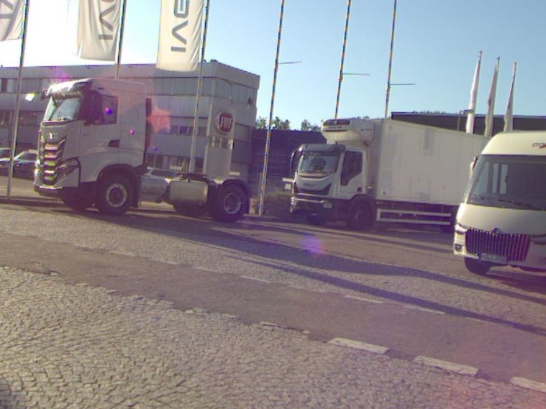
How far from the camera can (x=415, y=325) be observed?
24.8ft

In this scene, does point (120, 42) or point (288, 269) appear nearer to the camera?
point (288, 269)

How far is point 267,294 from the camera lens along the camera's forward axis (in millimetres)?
8464

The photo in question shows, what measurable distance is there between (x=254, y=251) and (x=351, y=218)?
1094 cm

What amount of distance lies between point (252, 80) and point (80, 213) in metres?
52.6

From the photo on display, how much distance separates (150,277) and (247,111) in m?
61.3

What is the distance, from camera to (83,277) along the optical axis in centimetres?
820

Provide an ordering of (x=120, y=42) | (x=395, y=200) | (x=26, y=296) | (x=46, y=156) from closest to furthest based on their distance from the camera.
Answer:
(x=26, y=296), (x=46, y=156), (x=120, y=42), (x=395, y=200)

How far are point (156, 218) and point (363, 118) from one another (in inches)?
356

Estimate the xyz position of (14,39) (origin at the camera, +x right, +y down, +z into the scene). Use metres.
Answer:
(-7.31, -4.49, 19.37)

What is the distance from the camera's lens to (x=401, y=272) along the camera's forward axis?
1257 cm

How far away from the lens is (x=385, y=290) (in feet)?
33.0

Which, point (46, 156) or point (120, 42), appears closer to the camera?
point (46, 156)

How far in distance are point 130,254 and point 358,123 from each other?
14.6 meters

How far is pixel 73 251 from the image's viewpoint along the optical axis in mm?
10118

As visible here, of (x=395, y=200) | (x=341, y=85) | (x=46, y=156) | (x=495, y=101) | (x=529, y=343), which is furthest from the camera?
(x=495, y=101)

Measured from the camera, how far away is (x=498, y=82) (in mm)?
35446

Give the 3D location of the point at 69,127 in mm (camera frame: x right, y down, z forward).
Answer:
(-5153, -1862, 17457)

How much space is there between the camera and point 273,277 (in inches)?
397

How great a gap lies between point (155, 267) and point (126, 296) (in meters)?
2.19

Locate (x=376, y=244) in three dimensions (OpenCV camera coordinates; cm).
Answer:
(250, 95, 1789)

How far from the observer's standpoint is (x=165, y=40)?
23.1 metres

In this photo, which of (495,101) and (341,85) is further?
(495,101)
